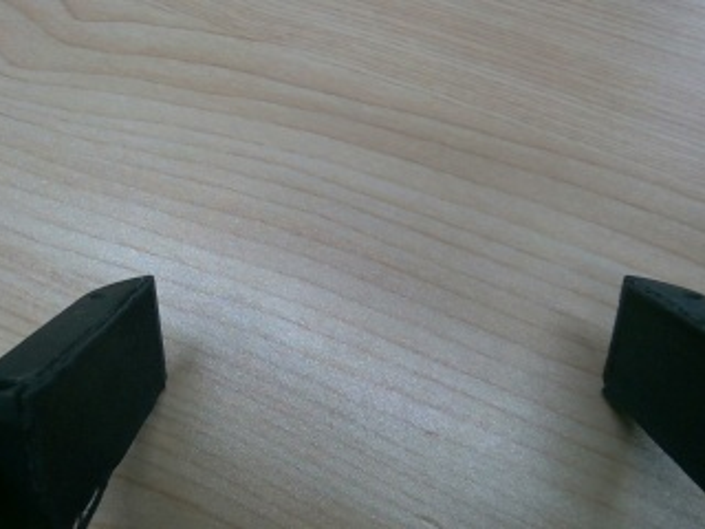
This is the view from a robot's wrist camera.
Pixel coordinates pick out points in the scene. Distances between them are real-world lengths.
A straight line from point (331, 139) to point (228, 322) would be 55 millimeters long.
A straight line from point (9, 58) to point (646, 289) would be 174 millimeters long.
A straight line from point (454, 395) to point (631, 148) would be 83 millimeters long.
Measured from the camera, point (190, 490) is 89 millimeters away.
